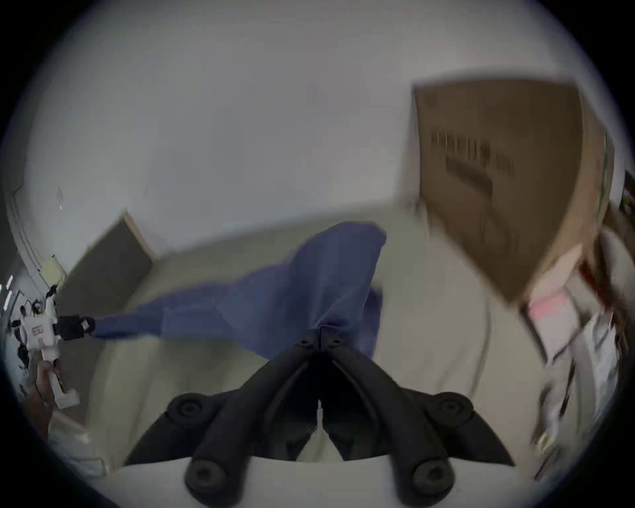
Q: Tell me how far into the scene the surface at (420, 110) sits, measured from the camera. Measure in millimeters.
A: roughly 472 mm
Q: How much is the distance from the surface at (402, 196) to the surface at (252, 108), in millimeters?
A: roughly 685 mm
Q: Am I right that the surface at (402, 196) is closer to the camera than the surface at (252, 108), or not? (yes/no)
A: no
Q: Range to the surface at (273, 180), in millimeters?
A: roughly 682 mm
